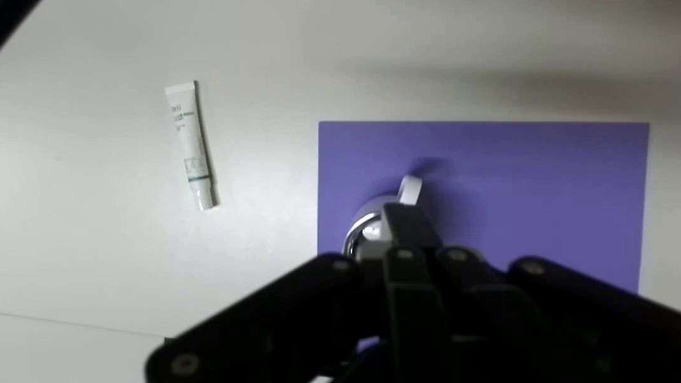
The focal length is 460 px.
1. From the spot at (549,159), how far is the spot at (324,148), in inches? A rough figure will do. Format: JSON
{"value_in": 9}
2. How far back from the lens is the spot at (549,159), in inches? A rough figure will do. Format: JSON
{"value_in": 19}
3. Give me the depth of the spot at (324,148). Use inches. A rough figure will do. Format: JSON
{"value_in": 20}
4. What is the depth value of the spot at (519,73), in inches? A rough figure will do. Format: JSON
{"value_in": 18}
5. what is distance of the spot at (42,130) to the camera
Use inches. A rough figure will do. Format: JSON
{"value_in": 21}
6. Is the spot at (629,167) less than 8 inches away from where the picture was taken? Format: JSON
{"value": false}
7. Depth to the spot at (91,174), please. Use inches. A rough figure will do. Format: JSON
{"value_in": 21}
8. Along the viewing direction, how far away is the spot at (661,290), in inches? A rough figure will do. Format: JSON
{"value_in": 19}
